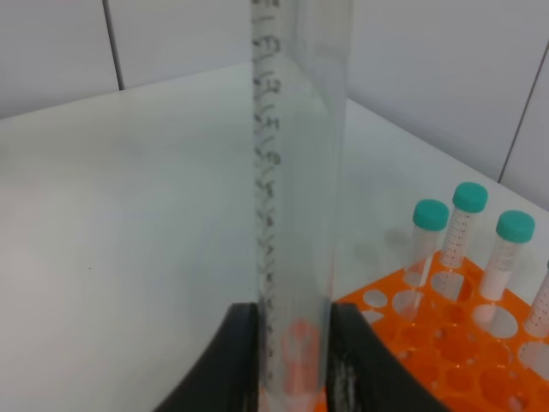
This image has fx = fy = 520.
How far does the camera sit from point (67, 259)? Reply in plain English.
I'd estimate 17.6 inches.
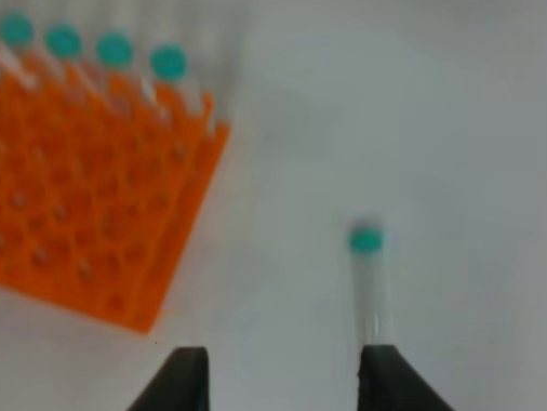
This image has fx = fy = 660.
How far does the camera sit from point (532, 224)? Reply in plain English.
I'd estimate 17.6 inches.
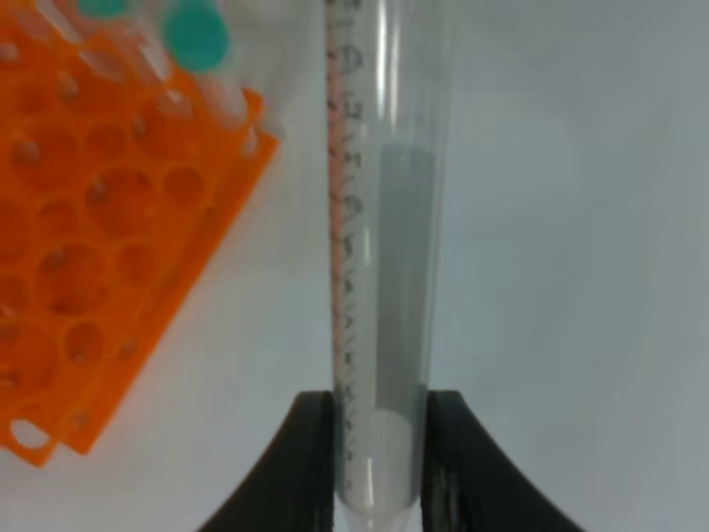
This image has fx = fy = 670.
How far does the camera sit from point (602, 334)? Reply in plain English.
I'd estimate 12.8 inches.
